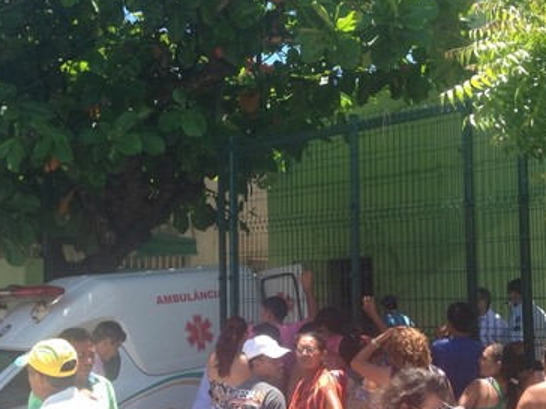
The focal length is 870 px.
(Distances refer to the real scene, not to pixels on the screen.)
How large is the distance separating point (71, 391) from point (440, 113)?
13.6ft

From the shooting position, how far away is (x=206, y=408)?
6.87 meters

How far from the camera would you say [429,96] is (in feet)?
31.3

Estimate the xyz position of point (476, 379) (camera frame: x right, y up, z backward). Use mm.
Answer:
(1330, -1147, -5649)

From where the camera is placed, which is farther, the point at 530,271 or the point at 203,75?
the point at 203,75

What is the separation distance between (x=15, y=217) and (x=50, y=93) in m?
1.31

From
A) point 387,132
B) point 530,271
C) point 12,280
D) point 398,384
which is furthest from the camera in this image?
point 12,280

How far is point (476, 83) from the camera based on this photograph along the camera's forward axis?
169 inches

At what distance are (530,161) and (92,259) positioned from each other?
5.04 metres

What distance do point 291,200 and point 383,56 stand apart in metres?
1.96

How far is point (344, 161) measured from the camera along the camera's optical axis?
861cm

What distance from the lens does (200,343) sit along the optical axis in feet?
29.9

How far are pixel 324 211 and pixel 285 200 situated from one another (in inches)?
25.2

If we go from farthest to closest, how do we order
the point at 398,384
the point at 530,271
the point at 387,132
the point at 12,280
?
the point at 12,280, the point at 387,132, the point at 530,271, the point at 398,384

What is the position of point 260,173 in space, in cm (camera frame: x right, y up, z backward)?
(-13, 32, -912)

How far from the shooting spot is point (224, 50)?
324 inches

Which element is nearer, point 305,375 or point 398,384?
point 398,384

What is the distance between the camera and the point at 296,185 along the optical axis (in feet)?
29.2

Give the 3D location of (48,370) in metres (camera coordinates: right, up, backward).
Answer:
(-1.07, -0.80, -4.14)

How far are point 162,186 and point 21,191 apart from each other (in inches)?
65.8

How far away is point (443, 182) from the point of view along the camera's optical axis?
25.0 feet

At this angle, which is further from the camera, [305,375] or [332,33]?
[332,33]

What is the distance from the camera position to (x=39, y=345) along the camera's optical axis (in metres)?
4.24
